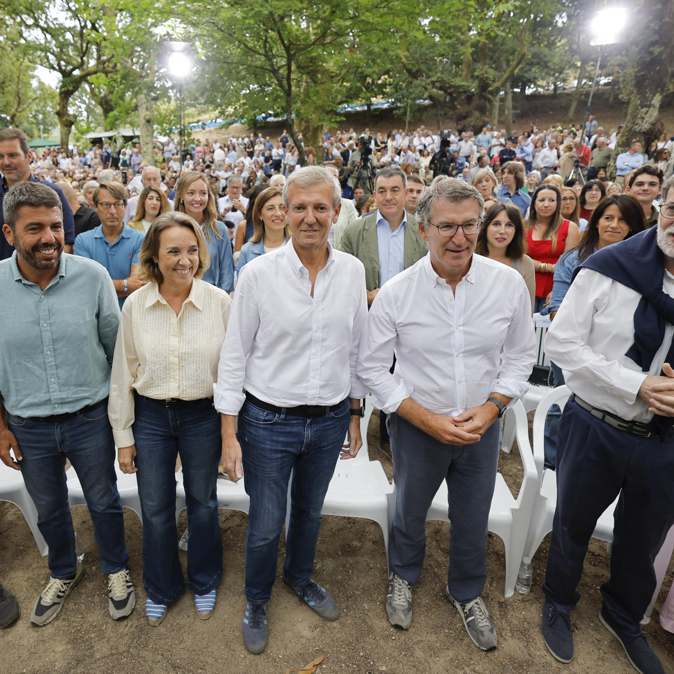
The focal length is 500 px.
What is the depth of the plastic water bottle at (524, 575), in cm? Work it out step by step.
Endpoints: (528, 562), (521, 594)
Real size ≈ 18.6 cm
Apparent size = √((528 − 521)² + (594 − 562)²) = 33 px
Depth = focal length × real size ÷ apparent size = 500 × 18.6 ÷ 33 = 281.8 cm
